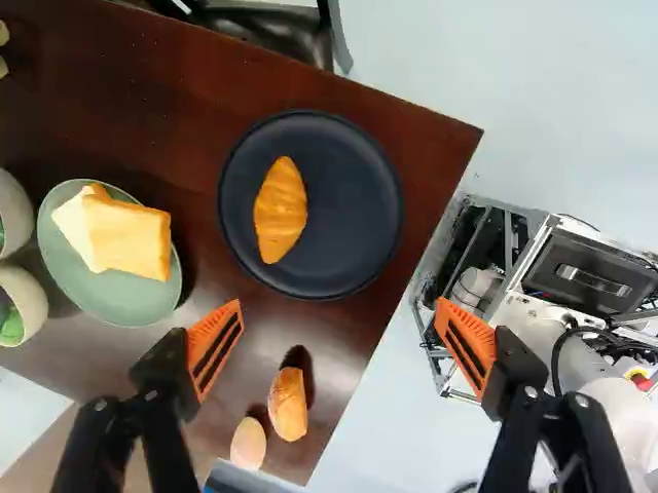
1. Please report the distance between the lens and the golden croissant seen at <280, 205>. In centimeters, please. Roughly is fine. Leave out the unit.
30
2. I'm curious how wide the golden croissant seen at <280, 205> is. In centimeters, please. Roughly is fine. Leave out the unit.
7
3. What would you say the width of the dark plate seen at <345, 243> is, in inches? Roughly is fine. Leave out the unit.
10
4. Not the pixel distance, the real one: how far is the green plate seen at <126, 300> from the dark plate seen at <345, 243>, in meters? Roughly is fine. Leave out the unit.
0.40
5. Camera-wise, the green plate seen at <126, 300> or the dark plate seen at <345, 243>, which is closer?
dark plate
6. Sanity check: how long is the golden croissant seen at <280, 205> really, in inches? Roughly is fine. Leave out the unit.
5
